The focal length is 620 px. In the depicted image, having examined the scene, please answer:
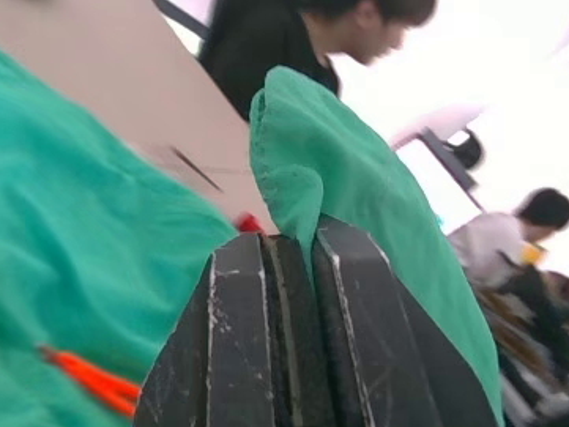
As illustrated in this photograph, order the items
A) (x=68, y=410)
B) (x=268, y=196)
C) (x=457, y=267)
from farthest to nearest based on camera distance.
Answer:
(x=68, y=410) → (x=457, y=267) → (x=268, y=196)

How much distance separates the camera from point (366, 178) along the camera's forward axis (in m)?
0.121

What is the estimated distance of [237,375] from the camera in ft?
0.201

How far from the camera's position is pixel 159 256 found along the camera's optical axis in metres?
0.356

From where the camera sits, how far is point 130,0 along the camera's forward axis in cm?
78.8

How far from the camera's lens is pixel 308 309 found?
2.85 inches

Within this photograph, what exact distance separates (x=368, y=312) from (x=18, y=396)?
15.3 centimetres

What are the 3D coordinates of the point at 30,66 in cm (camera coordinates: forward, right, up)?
(42.3, -18.0, 10.4)

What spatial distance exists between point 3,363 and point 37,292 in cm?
5.5

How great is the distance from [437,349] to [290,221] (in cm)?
3.3

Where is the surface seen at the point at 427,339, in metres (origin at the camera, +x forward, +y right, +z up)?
(0.068, 0.015, -0.014)

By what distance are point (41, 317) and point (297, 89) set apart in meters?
0.152

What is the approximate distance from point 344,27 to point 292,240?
107.8 cm

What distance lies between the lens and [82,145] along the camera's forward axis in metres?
0.363

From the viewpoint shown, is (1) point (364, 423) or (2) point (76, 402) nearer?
(1) point (364, 423)

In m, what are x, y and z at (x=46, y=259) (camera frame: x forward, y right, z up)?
(0.261, -0.103, -0.020)

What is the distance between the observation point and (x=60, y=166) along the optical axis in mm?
341

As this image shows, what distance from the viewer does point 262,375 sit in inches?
2.42

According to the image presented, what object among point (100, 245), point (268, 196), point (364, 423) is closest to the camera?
point (364, 423)

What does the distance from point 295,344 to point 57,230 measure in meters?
0.239

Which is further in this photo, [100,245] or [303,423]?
[100,245]

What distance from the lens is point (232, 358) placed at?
6.3 centimetres

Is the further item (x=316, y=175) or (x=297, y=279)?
(x=316, y=175)
